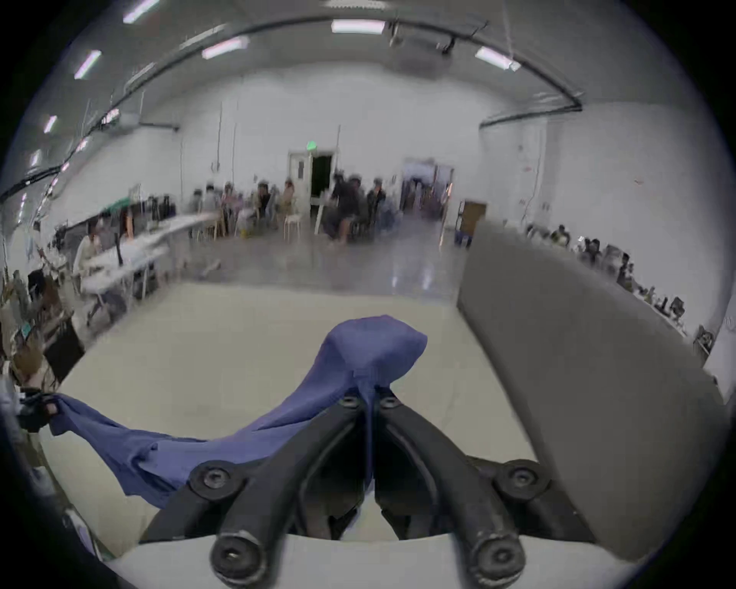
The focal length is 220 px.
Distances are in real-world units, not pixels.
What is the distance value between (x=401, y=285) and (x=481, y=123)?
6657 mm

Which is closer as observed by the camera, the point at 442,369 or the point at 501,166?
the point at 442,369

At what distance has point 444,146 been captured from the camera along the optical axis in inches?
215.42

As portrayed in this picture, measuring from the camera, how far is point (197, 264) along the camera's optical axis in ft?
8.814

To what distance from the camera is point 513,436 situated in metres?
0.493

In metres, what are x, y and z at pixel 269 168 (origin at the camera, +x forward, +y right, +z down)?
(5.584, -3.060, -3.903)

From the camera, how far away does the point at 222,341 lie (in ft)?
2.548

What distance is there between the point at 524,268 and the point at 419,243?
13.806 ft

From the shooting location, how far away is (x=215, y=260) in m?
2.898

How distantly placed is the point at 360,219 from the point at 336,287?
5.940 feet

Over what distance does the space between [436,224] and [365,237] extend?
3.454m

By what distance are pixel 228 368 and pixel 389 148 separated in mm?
6828

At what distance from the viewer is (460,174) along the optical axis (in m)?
5.877

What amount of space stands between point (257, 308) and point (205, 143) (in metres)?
8.101

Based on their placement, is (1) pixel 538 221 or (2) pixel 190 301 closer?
(2) pixel 190 301

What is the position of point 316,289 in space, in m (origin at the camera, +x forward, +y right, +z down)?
(2.407, -0.581, -0.059)

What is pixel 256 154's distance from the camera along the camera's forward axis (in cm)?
532.7

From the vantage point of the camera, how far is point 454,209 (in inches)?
254.59

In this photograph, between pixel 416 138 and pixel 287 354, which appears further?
pixel 416 138

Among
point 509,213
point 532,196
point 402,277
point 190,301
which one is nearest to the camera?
point 190,301

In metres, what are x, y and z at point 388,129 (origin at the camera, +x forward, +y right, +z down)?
(5.261, 0.617, -4.888)

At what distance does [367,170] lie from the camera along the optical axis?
586.1 centimetres

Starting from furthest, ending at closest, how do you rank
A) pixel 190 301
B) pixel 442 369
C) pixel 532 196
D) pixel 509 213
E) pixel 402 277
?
pixel 509 213, pixel 532 196, pixel 402 277, pixel 190 301, pixel 442 369
